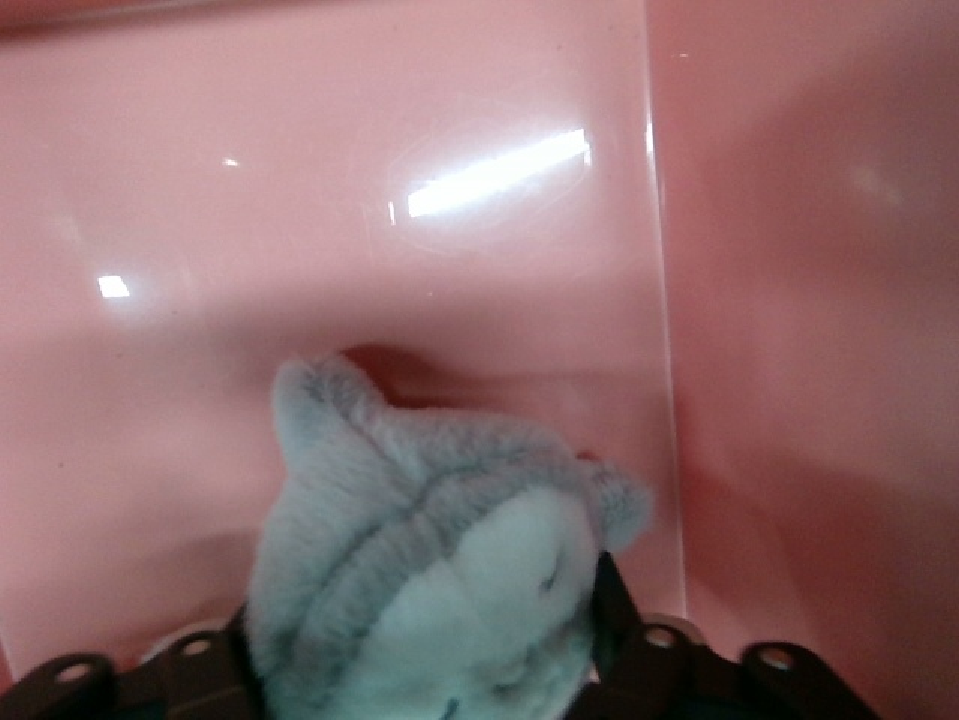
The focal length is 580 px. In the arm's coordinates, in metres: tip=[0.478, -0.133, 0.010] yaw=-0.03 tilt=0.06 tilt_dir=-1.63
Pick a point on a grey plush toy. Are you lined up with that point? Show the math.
Grey plush toy: pixel (435, 585)
Going straight down, the gripper lands at: (447, 550)
Gap right in the picture ≈ 0.002 m
Gap up in the picture ≈ 0.027 m (measured parallel to the ground, though from here the point appears below the landing spot)
Picture right, in the arm's axes = (cos(yaw), sin(yaw)) = (cos(-0.03), sin(-0.03)) = (1.000, -0.030)
Picture up, in the arm's axes = (-sin(yaw), cos(yaw)) = (0.030, 1.000)
Move = gap right × picture right + gap up × picture up = 0.002 × (1.000, -0.030) + 0.027 × (0.030, 1.000) = (0.003, 0.027) m
Goal = tip + move = (0.478, -0.133) + (0.003, 0.027) = (0.481, -0.106) m
Distance to move = √(0.003² + 0.027²) = 0.027 m
Lined up (within 0.02 m)? 0.027 ≥ 0.02, so no
